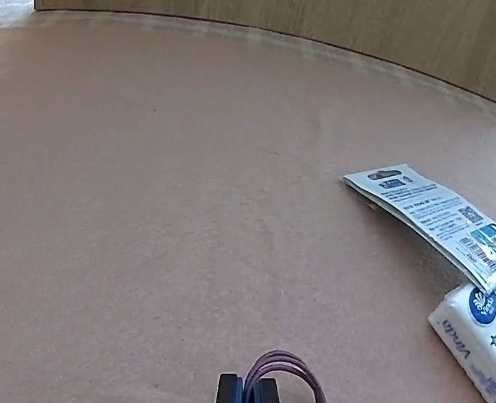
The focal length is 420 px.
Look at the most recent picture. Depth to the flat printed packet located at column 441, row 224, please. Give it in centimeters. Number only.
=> 20.5
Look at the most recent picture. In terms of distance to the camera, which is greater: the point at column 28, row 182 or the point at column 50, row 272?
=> point at column 28, row 182
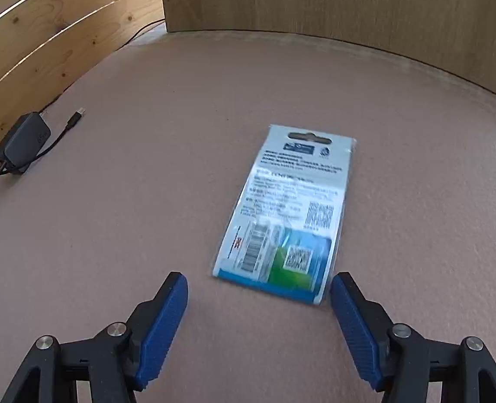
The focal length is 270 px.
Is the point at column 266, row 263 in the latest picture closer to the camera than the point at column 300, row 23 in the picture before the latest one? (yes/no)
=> yes
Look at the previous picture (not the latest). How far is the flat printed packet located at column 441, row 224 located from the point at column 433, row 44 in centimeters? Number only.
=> 26.2
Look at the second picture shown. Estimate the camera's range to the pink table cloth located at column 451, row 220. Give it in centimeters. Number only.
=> 12.5
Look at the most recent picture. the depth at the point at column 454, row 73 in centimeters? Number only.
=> 21.4
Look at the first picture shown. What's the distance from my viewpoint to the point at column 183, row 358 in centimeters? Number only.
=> 15.6
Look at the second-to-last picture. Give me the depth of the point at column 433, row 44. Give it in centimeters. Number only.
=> 38.1
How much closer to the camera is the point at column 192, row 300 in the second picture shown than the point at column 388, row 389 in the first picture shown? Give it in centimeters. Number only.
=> 3.4
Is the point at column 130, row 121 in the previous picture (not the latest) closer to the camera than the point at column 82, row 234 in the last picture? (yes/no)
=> no
